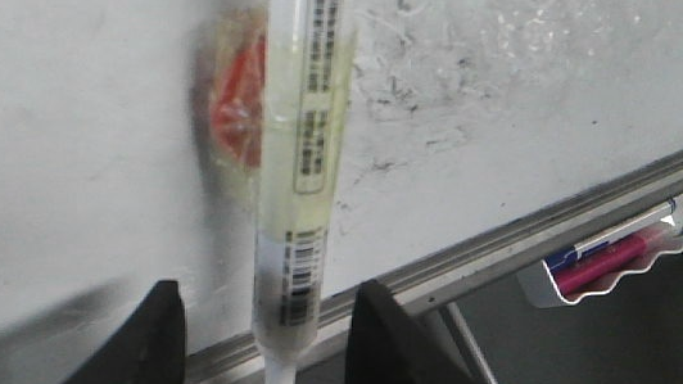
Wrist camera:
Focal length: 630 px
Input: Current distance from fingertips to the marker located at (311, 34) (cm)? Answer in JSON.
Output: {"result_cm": 5.3}
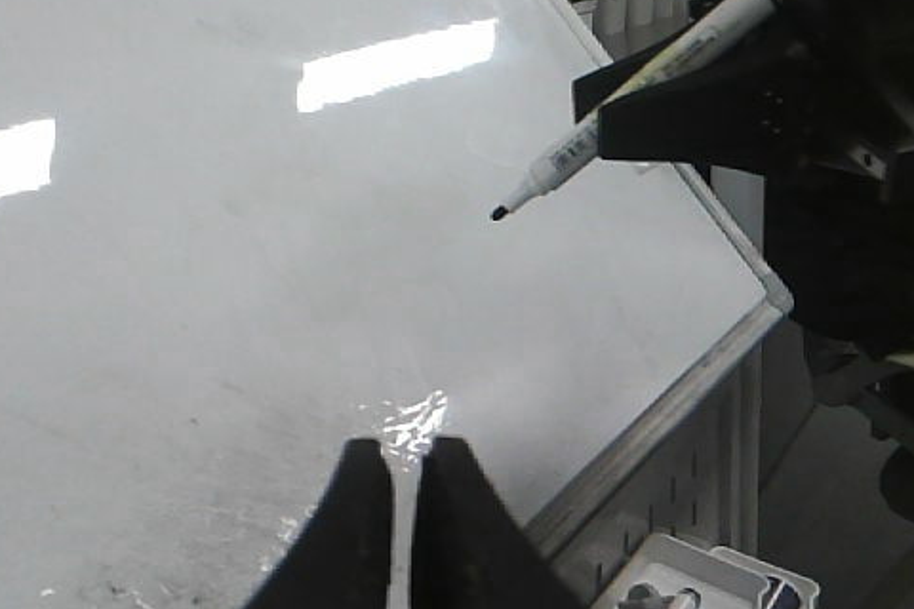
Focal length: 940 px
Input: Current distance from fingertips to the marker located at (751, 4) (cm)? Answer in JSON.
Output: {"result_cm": 28.9}
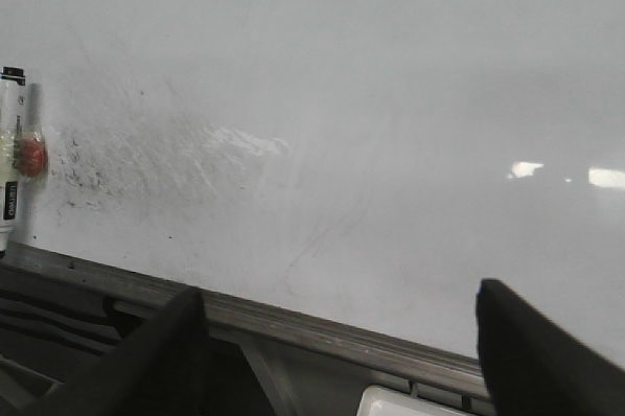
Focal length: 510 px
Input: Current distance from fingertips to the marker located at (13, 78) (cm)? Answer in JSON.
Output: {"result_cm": 35.6}
